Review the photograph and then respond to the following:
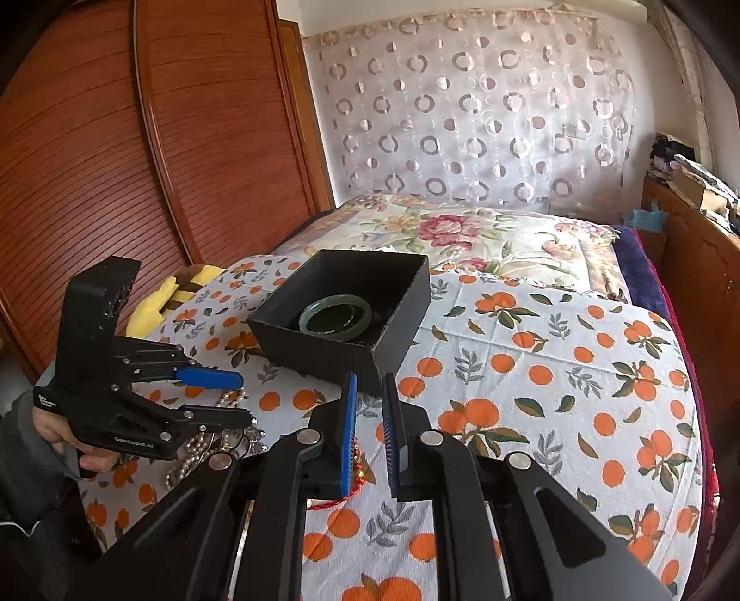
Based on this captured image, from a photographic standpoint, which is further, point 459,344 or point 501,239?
point 501,239

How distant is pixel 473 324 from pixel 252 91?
125.5 centimetres

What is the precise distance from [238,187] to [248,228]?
17.8cm

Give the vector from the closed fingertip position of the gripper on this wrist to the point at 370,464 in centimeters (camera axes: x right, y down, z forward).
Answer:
(0.0, 6.5, 4.2)

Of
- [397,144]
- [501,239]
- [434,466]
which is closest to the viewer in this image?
[434,466]

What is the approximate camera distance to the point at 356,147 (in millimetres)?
1982

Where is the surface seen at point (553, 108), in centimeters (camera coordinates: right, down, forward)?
(117.7, -129.2, 116.5)

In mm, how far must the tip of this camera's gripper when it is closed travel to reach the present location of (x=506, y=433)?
112

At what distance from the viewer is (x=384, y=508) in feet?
0.475

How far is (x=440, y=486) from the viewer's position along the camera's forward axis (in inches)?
2.41

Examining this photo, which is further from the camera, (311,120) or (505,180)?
(311,120)

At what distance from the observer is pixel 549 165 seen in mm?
1430

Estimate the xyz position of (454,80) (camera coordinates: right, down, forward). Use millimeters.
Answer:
(568, -1535, 1354)

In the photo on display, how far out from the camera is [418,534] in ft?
0.418

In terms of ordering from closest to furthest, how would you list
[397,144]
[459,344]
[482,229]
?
[459,344] → [482,229] → [397,144]

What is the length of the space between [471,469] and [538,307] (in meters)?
0.248

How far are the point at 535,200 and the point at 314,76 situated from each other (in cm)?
195.0

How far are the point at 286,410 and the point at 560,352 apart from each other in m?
0.241

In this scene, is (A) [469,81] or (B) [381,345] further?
(A) [469,81]

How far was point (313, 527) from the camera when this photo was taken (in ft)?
0.456

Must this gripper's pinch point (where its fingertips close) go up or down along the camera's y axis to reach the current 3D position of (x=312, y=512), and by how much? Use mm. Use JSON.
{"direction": "down", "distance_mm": 93}

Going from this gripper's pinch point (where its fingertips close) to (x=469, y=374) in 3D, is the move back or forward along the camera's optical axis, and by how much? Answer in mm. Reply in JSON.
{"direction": "forward", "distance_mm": 86}

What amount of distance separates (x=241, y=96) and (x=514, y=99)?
1600 millimetres

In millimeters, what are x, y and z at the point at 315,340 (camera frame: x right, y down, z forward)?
(-38, 20, 199)

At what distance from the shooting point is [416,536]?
0.415 feet

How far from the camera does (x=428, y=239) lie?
103.5cm

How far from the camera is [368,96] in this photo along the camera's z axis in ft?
5.464
